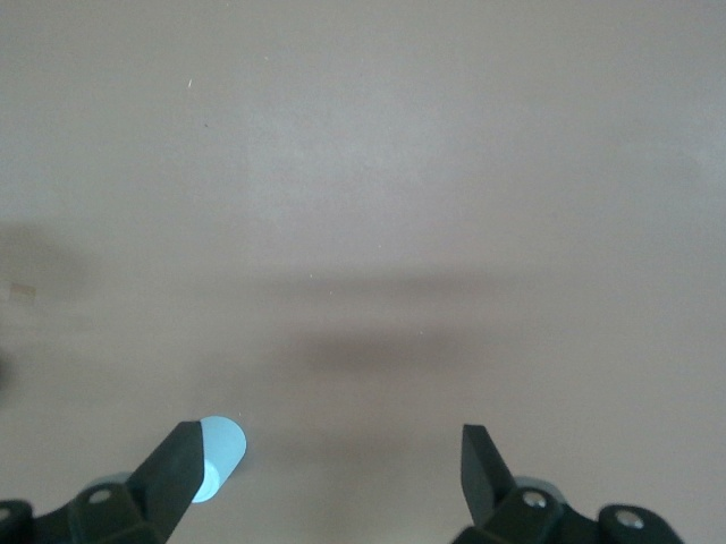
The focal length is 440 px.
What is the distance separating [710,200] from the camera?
0.538 meters

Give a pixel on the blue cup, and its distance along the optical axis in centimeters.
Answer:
[226, 453], 52.3 centimeters

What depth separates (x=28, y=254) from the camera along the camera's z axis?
1.724 ft

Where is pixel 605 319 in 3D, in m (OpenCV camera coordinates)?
(0.306, 0.058, 0.558)

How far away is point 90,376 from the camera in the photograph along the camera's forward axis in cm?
55.2

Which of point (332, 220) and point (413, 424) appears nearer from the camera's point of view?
point (332, 220)

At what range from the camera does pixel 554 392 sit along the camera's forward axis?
572 millimetres

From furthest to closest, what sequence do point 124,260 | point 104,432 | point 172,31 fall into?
point 104,432
point 124,260
point 172,31

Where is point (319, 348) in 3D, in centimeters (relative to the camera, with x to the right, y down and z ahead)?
(-5.9, 9.4, 55.4)

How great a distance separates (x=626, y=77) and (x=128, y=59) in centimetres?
57.7

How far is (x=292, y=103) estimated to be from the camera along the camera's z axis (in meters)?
0.507

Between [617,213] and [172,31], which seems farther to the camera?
[617,213]

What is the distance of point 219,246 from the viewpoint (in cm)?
53.0

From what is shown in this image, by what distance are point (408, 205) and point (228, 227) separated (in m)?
0.218

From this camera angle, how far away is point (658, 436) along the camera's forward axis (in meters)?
0.586

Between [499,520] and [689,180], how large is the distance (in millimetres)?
593

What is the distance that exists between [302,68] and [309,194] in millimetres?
143

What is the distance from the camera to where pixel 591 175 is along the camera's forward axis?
1.735 ft
